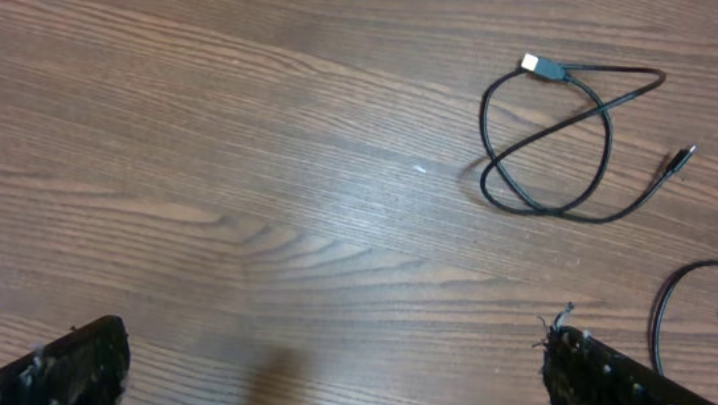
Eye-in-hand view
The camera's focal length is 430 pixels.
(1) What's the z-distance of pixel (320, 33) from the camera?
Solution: It's about 0.397 m away.
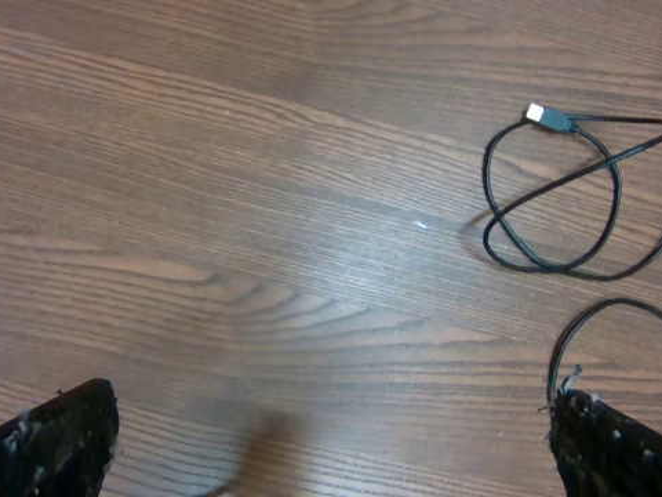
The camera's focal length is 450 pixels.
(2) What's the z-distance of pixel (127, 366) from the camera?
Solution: It's about 0.366 m away.
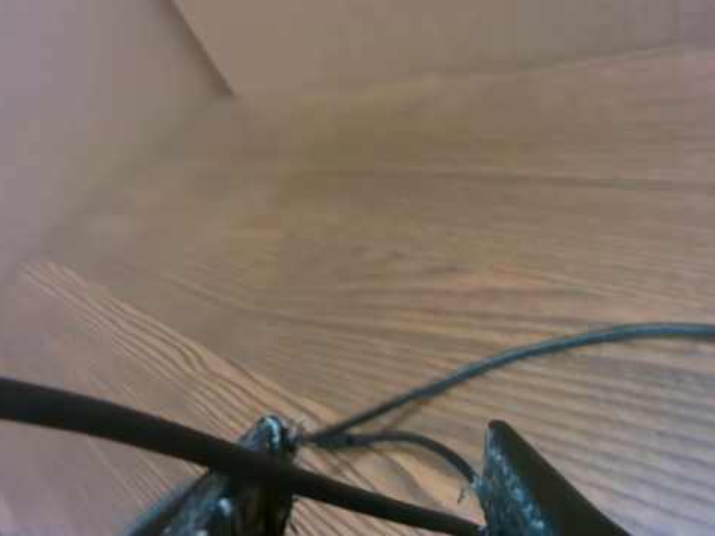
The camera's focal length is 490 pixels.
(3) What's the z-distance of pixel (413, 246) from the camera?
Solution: It's about 0.347 m away.
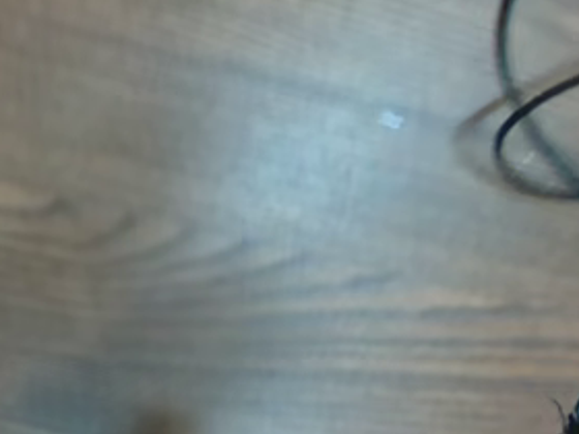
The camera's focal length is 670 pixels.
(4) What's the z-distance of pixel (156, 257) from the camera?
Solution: It's about 0.353 m away.
